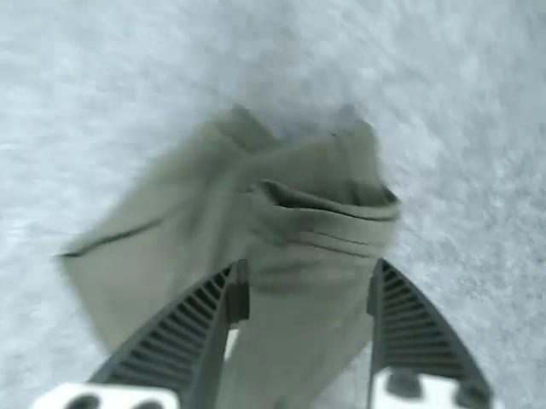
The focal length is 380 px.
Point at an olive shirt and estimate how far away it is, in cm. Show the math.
Location: (305, 209)
Edge pixels: (163, 158), (353, 357)
Apparent size = √((353 - 163)² + (357 - 158)²) = 275 px
Actual size ≈ 15.4 cm
Distance from the camera = focal length × actual size / apparent size = 380 × 15.4 / 275 = 21.3 cm
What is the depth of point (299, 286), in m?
0.202
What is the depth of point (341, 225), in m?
0.195
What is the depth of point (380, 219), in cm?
19.8
